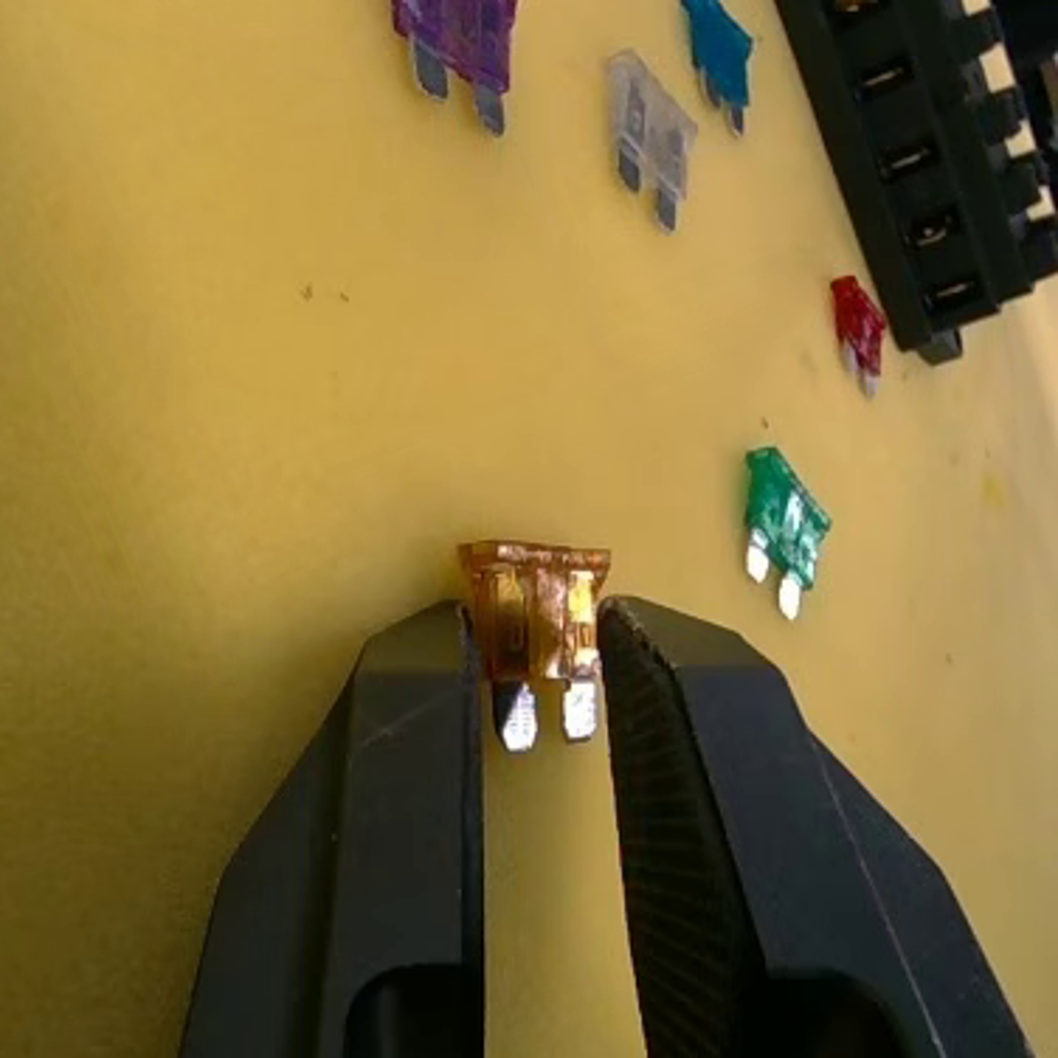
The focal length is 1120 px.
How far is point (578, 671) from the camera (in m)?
0.11
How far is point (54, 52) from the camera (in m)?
0.09
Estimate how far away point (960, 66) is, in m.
0.23
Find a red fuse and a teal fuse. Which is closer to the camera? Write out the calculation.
Red fuse: at (856, 313), depth ≈ 22.5 cm
Teal fuse: at (786, 524), depth ≈ 16.7 cm
Compare the depths: 16.7 < 22.5
Answer: teal fuse
